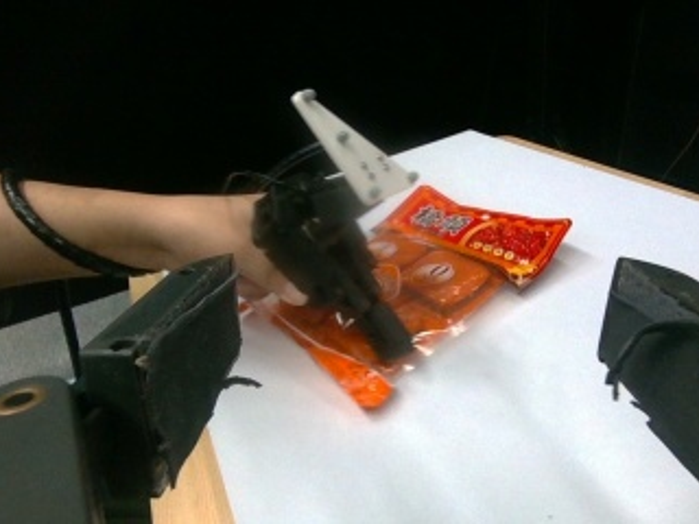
### Camera distance of pixel (86, 49)? Give it in cm. No need to be exact. Write numbers in words.
one hundred seven centimetres

### how far past pixel (603, 191) is pixel (95, 105), depth-wise
Give it in cm. No need to be exact. Write numbers in words.
sixty-one centimetres

### Pixel (623, 470) is how far from the camera? Give it in cm. No need to be exact. Write numbers in words.
twenty-five centimetres

### If I'm looking through this camera, how far away is pixel (641, 481)? Give it in cm. No need to be exact. Write numbers in words.
twenty-four centimetres

### Could you check if pixel (335, 372) is closer to the camera than 20 centimetres? Return a boolean.
false

### Distance of pixel (97, 383) from the lens? Give it in cm. No need to be exact. Write numbers in words.
six centimetres

### Find the distance between pixel (335, 372) and pixel (95, 105). Give it in cm. No need to be exact. Write numbers in words.
one hundred seven centimetres

### What's the length of the vector from pixel (86, 49) to pixel (97, 383)? Give it in cm. No need to be exact. Write numbers in words.
one hundred twenty-four centimetres

